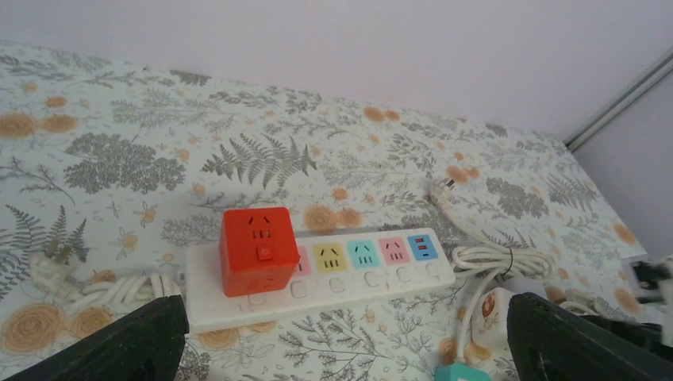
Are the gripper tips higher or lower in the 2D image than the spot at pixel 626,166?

lower

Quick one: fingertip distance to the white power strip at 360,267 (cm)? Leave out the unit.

29.2

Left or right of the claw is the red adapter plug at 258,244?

left

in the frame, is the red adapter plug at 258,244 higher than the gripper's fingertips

yes

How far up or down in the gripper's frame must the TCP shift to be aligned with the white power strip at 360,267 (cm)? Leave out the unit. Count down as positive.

16.8

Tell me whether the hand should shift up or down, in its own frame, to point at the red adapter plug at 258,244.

down

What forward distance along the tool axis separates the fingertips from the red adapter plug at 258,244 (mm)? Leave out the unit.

173

